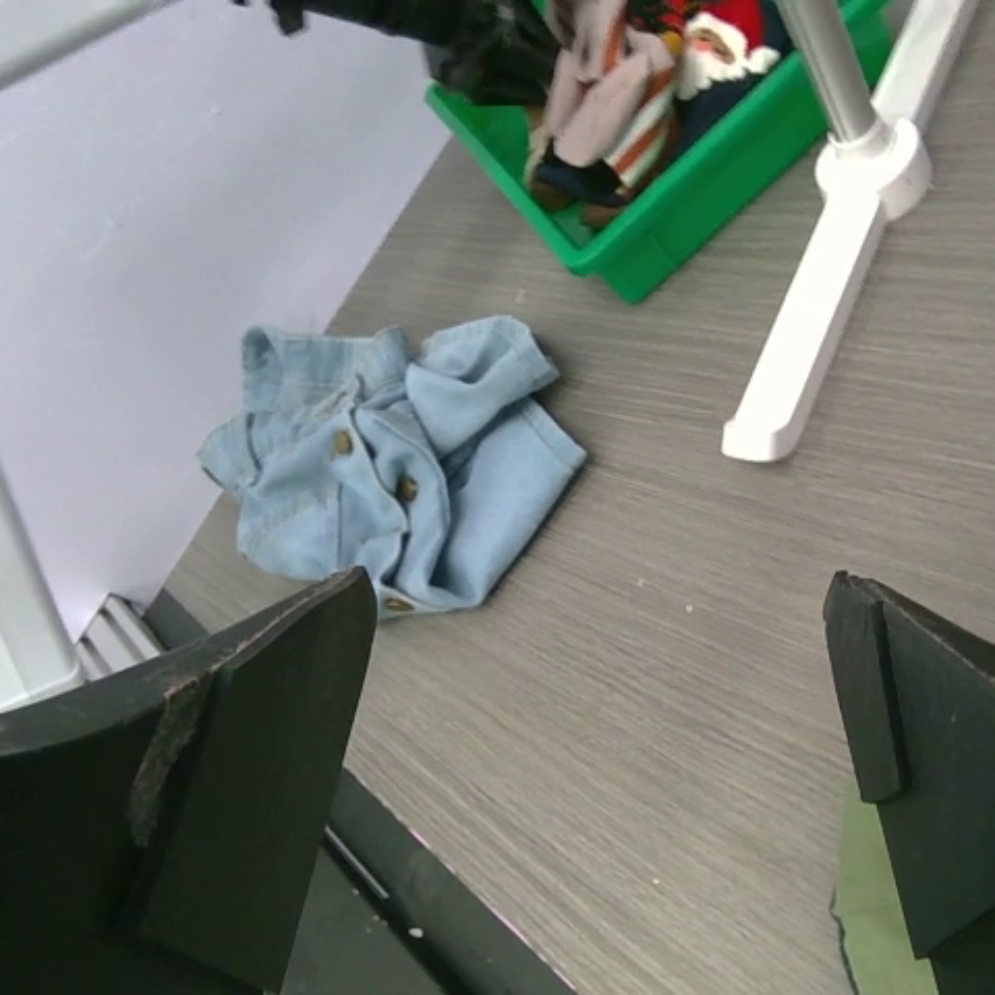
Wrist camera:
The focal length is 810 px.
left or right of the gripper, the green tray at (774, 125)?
Right
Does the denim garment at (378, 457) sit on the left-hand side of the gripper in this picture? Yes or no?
Yes
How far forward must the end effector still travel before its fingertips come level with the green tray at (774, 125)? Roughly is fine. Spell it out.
Thirty-nine centimetres
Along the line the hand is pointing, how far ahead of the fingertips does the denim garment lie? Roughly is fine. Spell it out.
Twenty-seven centimetres
